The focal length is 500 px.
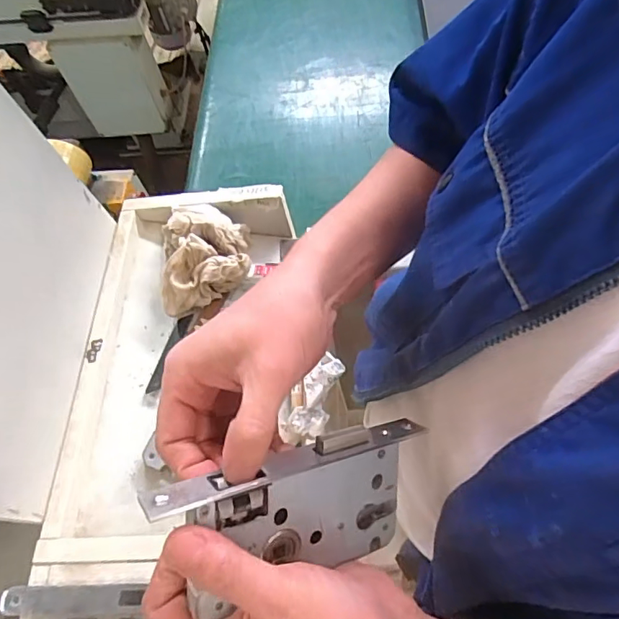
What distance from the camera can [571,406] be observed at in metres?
0.214

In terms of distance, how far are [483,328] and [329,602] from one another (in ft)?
0.487

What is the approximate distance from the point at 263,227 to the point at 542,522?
0.503m

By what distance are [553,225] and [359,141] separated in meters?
0.860

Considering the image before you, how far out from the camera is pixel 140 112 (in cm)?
179.3

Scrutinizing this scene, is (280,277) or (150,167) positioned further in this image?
(150,167)

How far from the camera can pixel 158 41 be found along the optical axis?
5.612 ft

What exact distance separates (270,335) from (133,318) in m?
0.361

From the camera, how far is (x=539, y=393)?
0.239 m

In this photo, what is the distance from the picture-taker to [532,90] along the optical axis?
0.747ft

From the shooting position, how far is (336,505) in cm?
28.7

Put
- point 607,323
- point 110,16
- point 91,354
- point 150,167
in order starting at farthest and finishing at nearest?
point 150,167, point 110,16, point 91,354, point 607,323

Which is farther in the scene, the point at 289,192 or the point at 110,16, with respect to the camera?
the point at 110,16

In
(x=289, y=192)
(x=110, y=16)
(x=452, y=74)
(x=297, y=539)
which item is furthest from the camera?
(x=110, y=16)

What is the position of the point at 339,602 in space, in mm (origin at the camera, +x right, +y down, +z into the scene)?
(14, 136, 242)

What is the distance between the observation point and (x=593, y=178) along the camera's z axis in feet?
0.635

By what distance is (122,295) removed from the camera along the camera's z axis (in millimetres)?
584

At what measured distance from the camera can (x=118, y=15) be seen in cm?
145.1

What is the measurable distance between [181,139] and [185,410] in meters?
2.289

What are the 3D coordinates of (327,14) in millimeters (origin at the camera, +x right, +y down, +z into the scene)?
(44, -736, 1183)

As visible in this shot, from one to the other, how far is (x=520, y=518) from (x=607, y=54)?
8.28 inches

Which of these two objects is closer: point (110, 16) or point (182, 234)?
point (182, 234)

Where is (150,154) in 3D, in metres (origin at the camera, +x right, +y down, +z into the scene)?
(-0.751, -0.735, 2.321)
